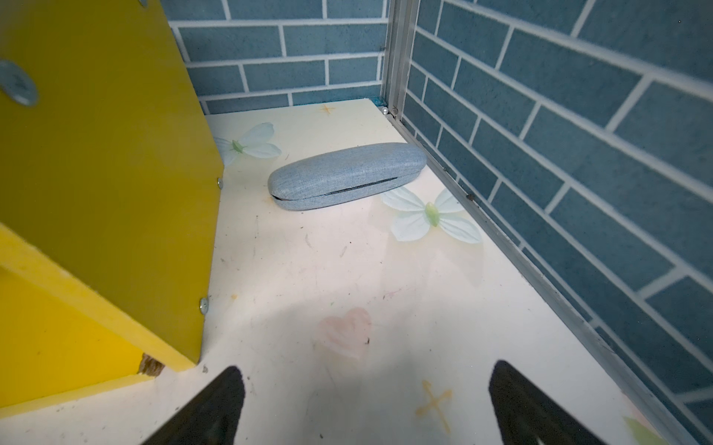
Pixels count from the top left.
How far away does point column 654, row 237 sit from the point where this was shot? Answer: ~18.2 cm
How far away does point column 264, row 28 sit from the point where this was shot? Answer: ~32.9 cm
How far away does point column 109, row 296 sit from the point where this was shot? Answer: ~9.6 cm
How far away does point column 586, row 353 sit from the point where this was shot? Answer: ~17.4 cm
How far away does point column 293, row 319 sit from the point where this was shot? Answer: ~17.3 cm
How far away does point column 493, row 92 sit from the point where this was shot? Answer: ~27.5 cm
